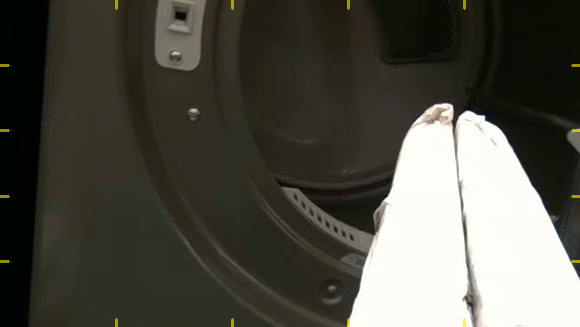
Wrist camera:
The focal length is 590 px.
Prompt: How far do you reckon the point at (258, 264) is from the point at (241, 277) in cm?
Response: approx. 1.7 cm

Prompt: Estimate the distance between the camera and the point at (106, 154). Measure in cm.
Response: approx. 46.9 cm

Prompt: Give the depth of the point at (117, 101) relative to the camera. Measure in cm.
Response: approx. 45.8 cm

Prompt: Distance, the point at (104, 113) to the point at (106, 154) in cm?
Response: approx. 3.1 cm

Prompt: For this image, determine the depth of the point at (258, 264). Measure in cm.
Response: approx. 51.8 cm

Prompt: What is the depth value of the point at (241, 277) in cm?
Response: approx. 51.5 cm

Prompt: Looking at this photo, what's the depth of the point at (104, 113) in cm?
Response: approx. 45.9 cm

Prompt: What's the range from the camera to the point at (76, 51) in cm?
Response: approx. 44.3 cm

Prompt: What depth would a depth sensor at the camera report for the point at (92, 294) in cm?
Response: approx. 49.6 cm

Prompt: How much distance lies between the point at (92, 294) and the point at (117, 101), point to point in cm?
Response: approx. 15.4 cm

